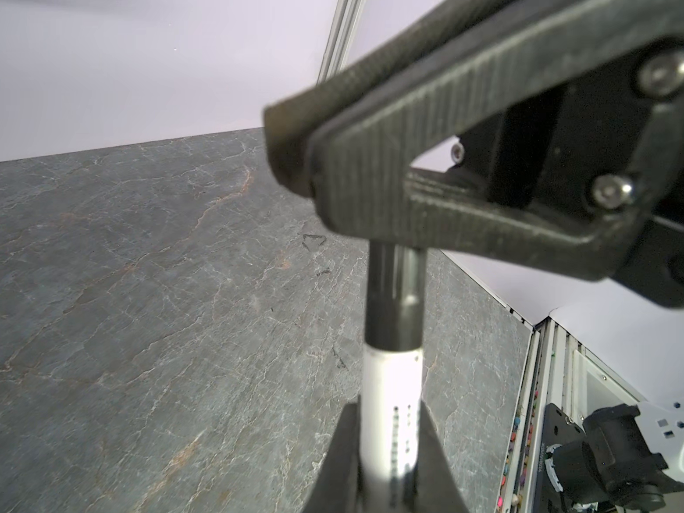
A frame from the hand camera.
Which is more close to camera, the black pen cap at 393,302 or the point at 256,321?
The black pen cap at 393,302.

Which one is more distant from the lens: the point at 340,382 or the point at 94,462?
The point at 340,382.

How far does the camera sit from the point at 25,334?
Roughly 309 millimeters.

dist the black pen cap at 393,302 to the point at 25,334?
Roughly 394 millimeters.

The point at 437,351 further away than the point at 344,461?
Yes.

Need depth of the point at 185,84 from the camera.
Roughly 508 millimeters.

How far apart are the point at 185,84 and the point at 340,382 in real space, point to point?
Roughly 495 millimeters.

